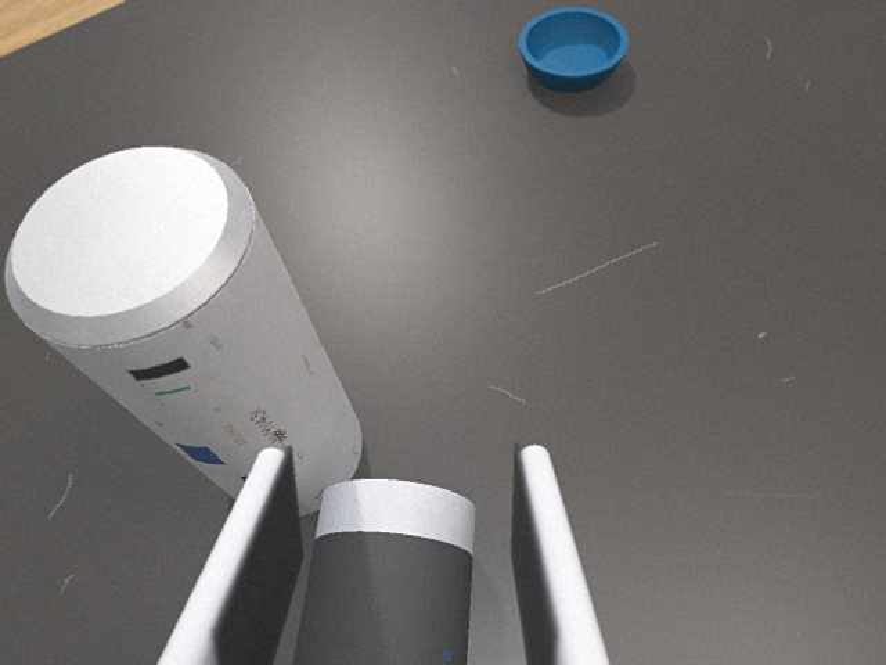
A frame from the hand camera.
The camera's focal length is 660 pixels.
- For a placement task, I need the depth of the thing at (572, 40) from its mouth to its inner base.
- 1.3 centimeters
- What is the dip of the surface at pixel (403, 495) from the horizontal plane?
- 11 degrees
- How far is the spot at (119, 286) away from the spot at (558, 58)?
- 29.1 centimeters
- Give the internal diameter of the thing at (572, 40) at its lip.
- 4.8 centimeters
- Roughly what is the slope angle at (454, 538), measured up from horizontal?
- 55 degrees
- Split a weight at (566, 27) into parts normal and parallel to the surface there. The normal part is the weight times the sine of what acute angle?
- 22 degrees
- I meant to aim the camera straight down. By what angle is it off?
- 31 degrees
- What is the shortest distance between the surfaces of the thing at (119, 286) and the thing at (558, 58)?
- 19.3 centimeters
